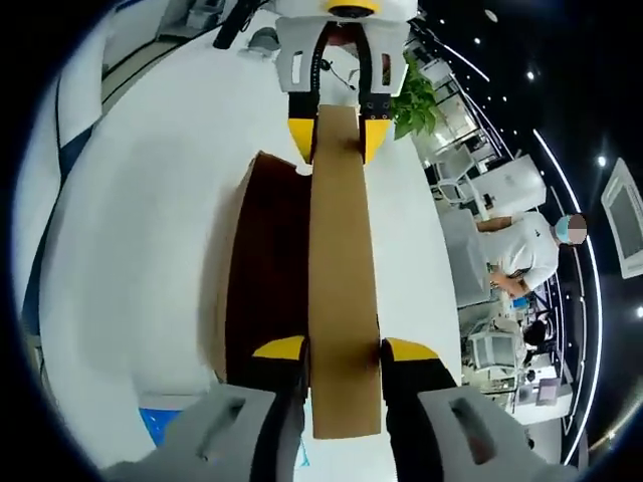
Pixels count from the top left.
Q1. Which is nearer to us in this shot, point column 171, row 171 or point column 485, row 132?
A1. point column 171, row 171

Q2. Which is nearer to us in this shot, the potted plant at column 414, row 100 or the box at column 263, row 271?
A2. the box

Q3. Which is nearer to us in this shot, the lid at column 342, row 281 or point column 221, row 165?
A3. the lid at column 342, row 281

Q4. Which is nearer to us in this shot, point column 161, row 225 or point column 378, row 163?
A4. point column 161, row 225

